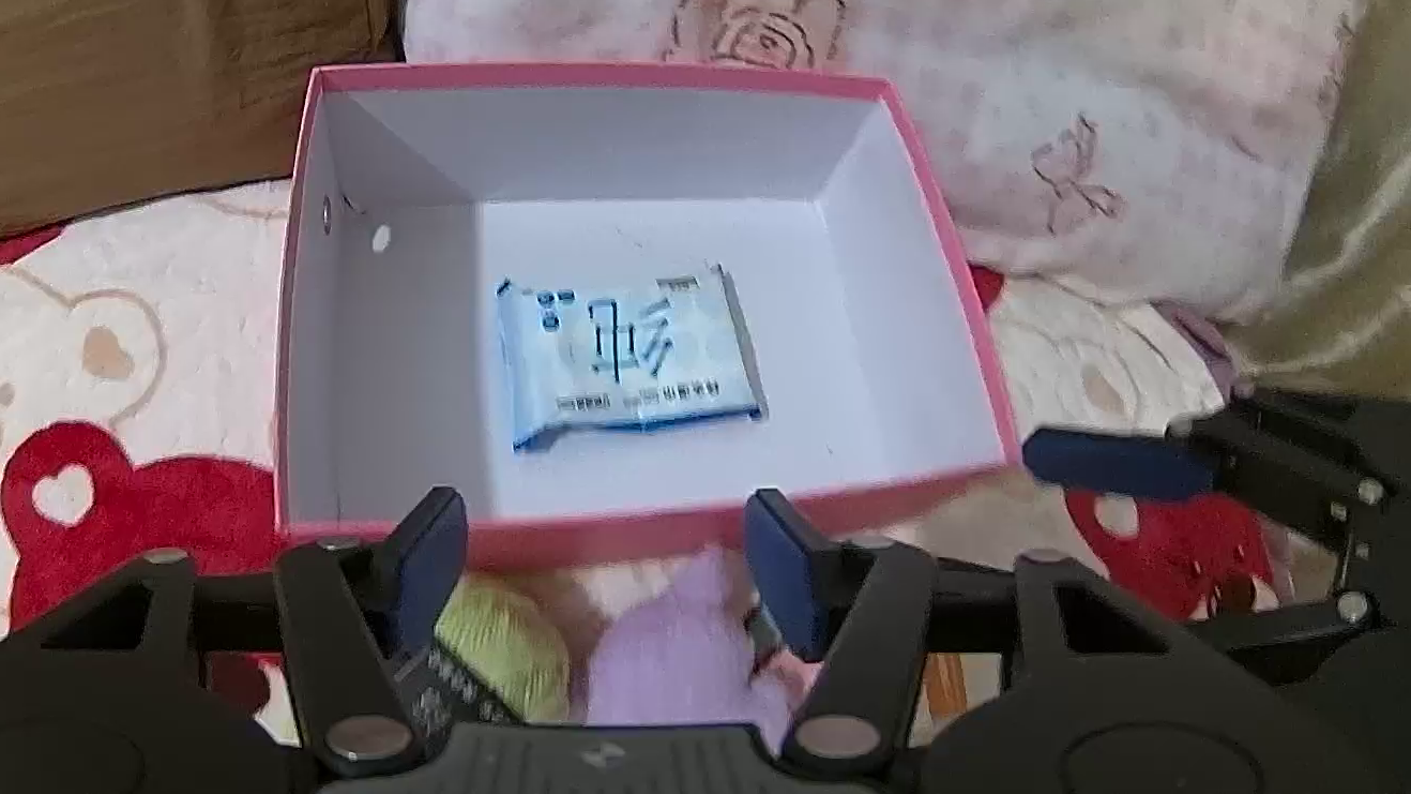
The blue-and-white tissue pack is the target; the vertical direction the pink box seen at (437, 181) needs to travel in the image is down.
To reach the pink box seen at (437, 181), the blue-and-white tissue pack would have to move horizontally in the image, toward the left.
